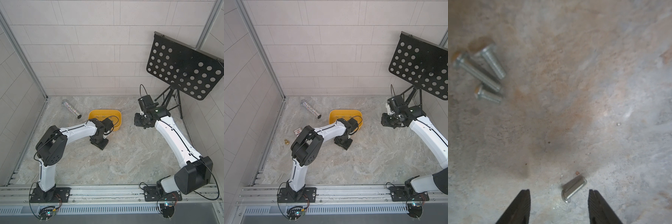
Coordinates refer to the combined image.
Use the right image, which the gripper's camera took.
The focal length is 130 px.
(1) Where's the screws at x=489, y=63 relative to the claw, left or right? Reply in plain English.
Solution: Compared with the jaws, the screws at x=489, y=63 is off to the left.
(2) Distance from the jaw tips to the screws at x=489, y=63 along the approach axis, in centimetres? Reply in plain English.
Solution: The approach depth from the fingertips to the screws at x=489, y=63 is about 0.8 centimetres.
(3) wrist view, fingers at the screws at x=489, y=63, up or down? Reply in plain English.
Solution: Aiming the end effector at the screws at x=489, y=63 requires, in the camera image, a move up.
